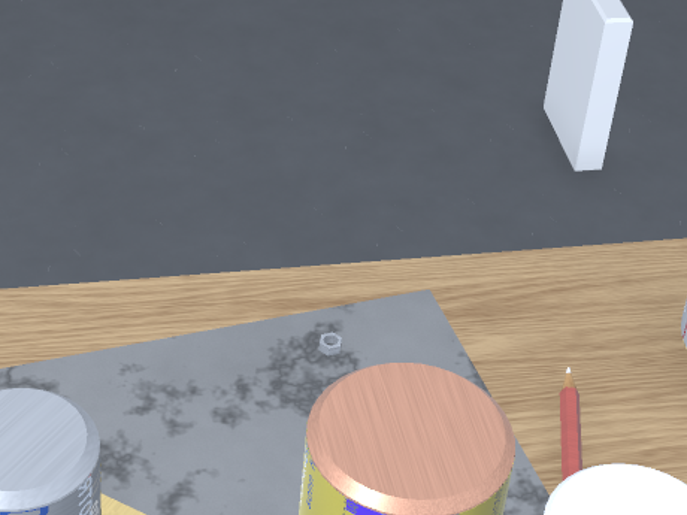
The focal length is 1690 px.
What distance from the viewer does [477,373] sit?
2.552 feet

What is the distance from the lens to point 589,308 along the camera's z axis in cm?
82.0

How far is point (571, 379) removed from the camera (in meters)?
0.769

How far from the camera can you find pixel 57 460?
540 millimetres

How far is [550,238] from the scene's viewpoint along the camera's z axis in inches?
81.88

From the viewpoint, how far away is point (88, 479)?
543 millimetres

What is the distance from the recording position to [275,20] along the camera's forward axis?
2.408 meters
